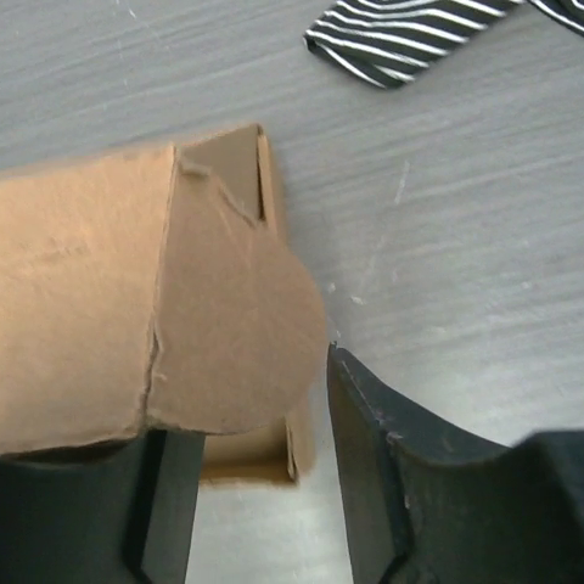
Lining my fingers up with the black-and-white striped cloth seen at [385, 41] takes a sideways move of 73 millimeters right.
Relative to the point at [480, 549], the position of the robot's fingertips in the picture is higher.
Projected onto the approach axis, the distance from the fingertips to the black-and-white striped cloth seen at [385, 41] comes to 234 millimeters.
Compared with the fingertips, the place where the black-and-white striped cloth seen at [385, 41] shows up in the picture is higher.
